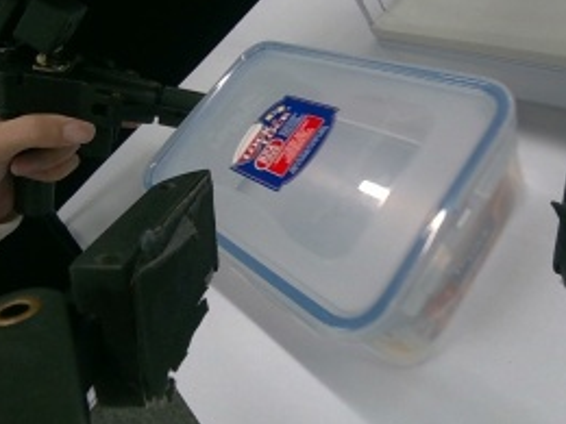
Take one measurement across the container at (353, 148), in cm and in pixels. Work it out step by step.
Actual size: about 12.3 cm
Opposite edges: (268, 295), (401, 65)
Apparent size = sqrt((401 - 268)^2 + (295 - 65)^2) = 266 px
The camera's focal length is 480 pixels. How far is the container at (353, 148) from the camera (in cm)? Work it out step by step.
Depth = focal length * actual size / apparent size = 480 * 12.3 / 266 = 22.2 cm
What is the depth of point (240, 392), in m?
0.248
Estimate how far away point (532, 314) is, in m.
0.206
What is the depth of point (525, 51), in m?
0.276
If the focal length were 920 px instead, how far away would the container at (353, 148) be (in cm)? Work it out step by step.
Depth = focal length * actual size / apparent size = 920 * 12.3 / 266 = 42.5 cm
